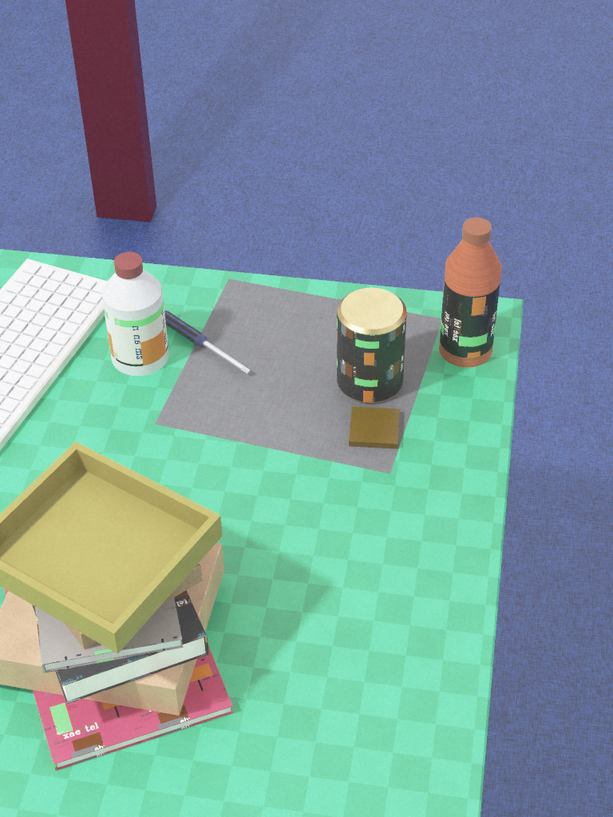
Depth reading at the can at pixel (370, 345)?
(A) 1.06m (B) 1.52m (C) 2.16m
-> (B) 1.52m
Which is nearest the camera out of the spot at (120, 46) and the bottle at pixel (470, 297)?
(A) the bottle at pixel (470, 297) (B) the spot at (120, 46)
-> (A) the bottle at pixel (470, 297)
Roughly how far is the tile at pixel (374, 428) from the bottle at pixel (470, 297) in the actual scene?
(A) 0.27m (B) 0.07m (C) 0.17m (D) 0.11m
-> (C) 0.17m
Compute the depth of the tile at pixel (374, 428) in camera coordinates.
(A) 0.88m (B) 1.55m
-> (B) 1.55m
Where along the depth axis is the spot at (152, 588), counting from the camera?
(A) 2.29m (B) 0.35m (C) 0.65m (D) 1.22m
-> (D) 1.22m
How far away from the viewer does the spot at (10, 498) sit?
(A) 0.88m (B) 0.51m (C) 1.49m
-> (C) 1.49m
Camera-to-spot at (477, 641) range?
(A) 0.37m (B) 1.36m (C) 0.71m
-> (B) 1.36m
